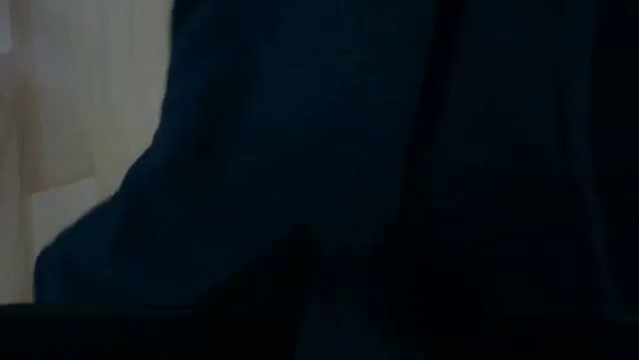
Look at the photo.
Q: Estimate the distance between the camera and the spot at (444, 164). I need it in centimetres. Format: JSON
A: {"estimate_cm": 10.8}
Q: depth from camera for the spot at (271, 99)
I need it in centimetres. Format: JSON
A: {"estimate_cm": 12.4}
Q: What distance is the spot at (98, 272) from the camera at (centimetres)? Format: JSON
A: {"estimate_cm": 13.7}
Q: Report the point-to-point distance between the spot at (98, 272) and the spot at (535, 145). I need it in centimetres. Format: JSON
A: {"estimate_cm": 17.6}
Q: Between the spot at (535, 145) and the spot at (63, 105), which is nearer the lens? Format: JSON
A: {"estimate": "spot at (535, 145)"}
